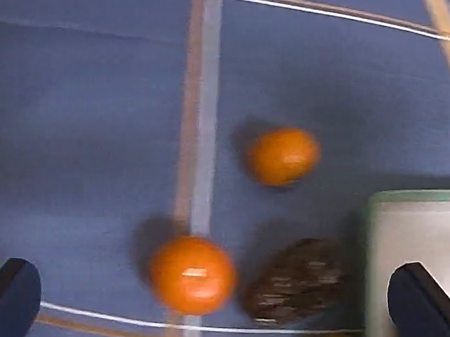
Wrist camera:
Is the small orange fruit seen at (194, 276) narrower than a width of 0.027 metres?
(A) No
(B) Yes
A

In the wrist camera image, does the small orange fruit seen at (194, 276) need to be moved right or left to be at the dark brown wrinkled fruit seen at (304, 279)?
(A) right
(B) left
A

